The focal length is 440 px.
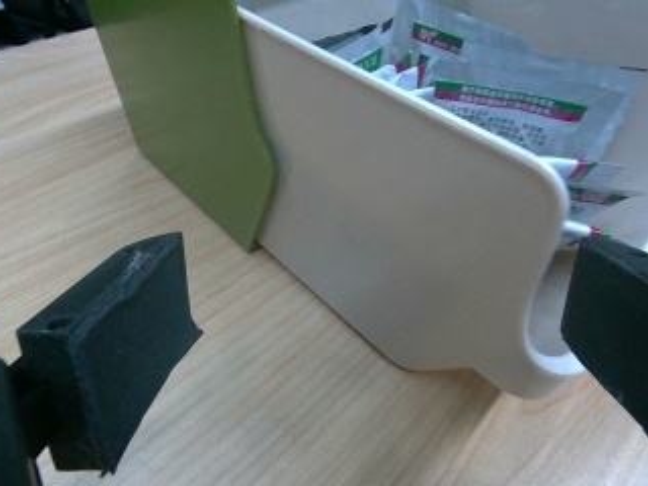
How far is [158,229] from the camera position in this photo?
229mm

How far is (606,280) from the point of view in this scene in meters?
0.071

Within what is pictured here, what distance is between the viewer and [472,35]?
19.6 centimetres

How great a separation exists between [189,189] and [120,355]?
18.2 centimetres

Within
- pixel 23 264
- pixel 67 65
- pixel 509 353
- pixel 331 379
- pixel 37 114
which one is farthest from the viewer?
pixel 67 65

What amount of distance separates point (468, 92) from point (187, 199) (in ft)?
0.513

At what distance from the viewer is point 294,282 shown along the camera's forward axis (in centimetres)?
20.6

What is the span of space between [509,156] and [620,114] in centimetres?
12.3

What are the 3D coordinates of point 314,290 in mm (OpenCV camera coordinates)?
(-4, 21, 194)

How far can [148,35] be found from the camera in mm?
178

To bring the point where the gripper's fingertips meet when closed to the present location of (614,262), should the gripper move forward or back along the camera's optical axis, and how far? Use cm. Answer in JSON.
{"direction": "back", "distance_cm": 4.3}

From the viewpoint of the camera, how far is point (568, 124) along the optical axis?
0.555 feet

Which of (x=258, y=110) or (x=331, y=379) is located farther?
(x=331, y=379)

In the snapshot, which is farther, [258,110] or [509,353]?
[258,110]

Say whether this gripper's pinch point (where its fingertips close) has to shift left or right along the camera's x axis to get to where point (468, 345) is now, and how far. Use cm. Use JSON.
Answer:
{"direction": "right", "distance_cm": 3.0}

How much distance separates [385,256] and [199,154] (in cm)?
10.7

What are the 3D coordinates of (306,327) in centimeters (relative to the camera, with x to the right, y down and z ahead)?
(-0.7, 3.6, 18.9)

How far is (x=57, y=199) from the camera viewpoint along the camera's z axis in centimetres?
24.6

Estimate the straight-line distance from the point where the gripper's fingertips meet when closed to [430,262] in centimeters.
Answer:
1.9

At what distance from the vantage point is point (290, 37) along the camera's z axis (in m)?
0.117

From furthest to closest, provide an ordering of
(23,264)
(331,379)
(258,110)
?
(23,264) > (331,379) > (258,110)

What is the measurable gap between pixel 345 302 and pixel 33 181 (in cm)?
20.4

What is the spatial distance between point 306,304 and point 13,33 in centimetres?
201.1

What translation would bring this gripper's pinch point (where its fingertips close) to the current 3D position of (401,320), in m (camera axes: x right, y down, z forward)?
(0.014, 0.021, 0.041)

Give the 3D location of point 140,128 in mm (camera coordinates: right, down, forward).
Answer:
(-103, -65, 250)

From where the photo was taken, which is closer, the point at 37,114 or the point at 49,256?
the point at 49,256

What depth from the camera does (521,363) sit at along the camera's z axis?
0.114 metres
